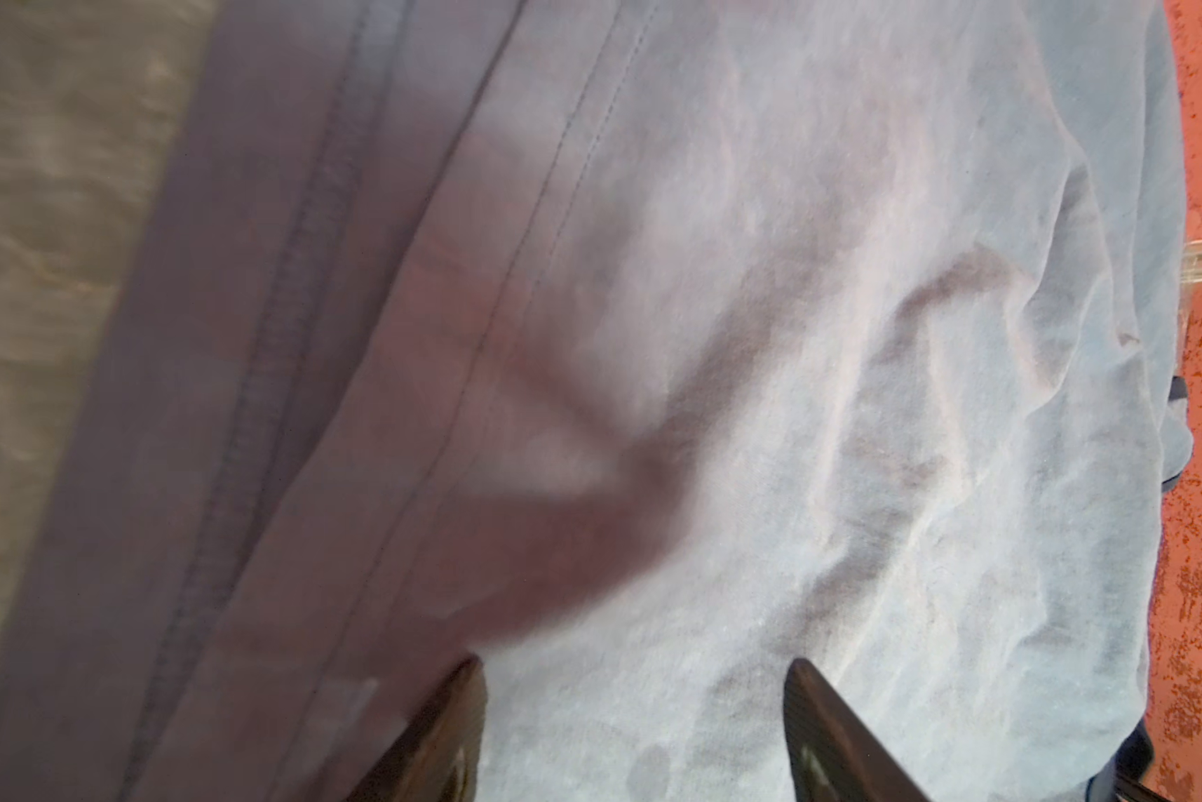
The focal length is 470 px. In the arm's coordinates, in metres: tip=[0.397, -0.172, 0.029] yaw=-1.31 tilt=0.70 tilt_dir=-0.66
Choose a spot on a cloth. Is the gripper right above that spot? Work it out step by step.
Cloth: at (766, 365)
Spot straight below the gripper: (574, 640)
Offset right in the image ≈ 0.047 m
Offset up in the image ≈ 0.062 m
Image right, in the arm's axes = (cos(yaw), sin(yaw)) = (cos(-1.31), sin(-1.31)) = (0.258, -0.966)
Image up, in the arm's axes = (-sin(yaw), cos(yaw)) = (0.966, 0.258)
Move = offset right × image right + offset up × image up = 0.047 × (0.258, -0.966) + 0.062 × (0.966, 0.258) = (0.072, -0.029) m
Goal = tip + move = (0.397, -0.172) + (0.072, -0.029) = (0.469, -0.201) m
Length of the move = √(0.072² + (-0.029)²) = 0.078 m
Lined up (within 0.02 m)? 0.078 ≥ 0.02, so no
